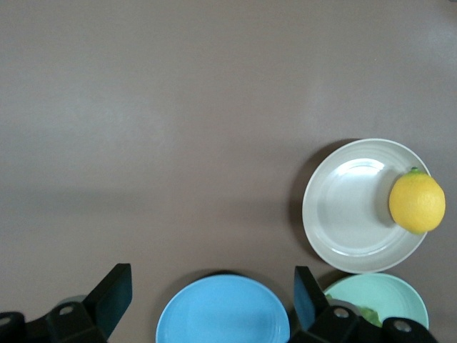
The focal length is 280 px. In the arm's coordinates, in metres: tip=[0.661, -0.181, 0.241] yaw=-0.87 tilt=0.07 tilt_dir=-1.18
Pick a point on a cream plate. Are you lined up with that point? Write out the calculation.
Cream plate: pixel (351, 230)
Where the gripper would land: (212, 199)
Error right in the picture ≈ 0.207 m
Error up in the picture ≈ -0.053 m
Picture right, in the arm's axes = (cos(yaw), sin(yaw)) = (cos(-0.87), sin(-0.87)) = (0.645, -0.764)
Picture up, in the arm's axes = (-sin(yaw), cos(yaw)) = (0.764, 0.645)
Move = error right × picture right + error up × picture up = 0.207 × (0.645, -0.764) + (-0.053) × (0.764, 0.645) = (0.093, -0.192) m
Goal = tip + move = (0.661, -0.181) + (0.093, -0.192) = (0.754, -0.373) m
Distance to move = √(0.093² + (-0.192)²) = 0.213 m
Lined up (within 0.02 m)? 0.213 ≥ 0.02, so no
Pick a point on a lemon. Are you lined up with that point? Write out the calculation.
Lemon: pixel (416, 198)
Where the gripper would land: (212, 199)
Error right in the picture ≈ 0.268 m
Error up in the picture ≈ 0.003 m
Picture right, in the arm's axes = (cos(yaw), sin(yaw)) = (cos(-0.87), sin(-0.87)) = (0.645, -0.764)
Picture up, in the arm's axes = (-sin(yaw), cos(yaw)) = (0.764, 0.645)
Move = error right × picture right + error up × picture up = 0.268 × (0.645, -0.764) + 0.003 × (0.764, 0.645) = (0.175, -0.203) m
Goal = tip + move = (0.661, -0.181) + (0.175, -0.203) = (0.836, -0.384) m
Distance to move = √(0.175² + (-0.203)²) = 0.268 m
Lined up (within 0.02 m)? 0.268 ≥ 0.02, so no
